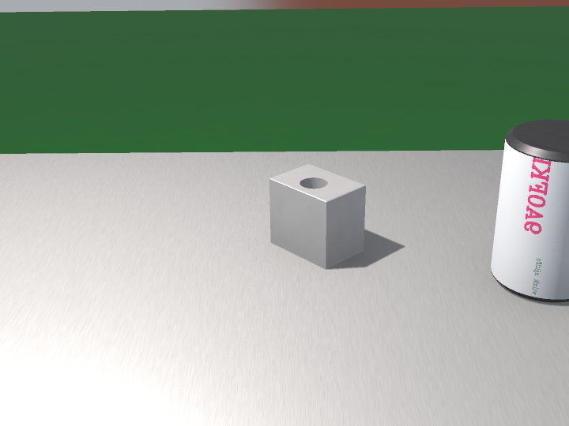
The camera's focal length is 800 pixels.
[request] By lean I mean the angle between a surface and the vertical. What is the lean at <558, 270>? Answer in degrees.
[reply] 0
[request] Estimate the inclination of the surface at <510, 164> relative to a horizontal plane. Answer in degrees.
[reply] 90
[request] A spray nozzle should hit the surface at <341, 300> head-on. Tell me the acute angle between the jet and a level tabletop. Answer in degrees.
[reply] 90
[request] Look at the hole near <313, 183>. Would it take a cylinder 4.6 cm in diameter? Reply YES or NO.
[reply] NO
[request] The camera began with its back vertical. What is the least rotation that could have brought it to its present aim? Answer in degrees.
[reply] 26
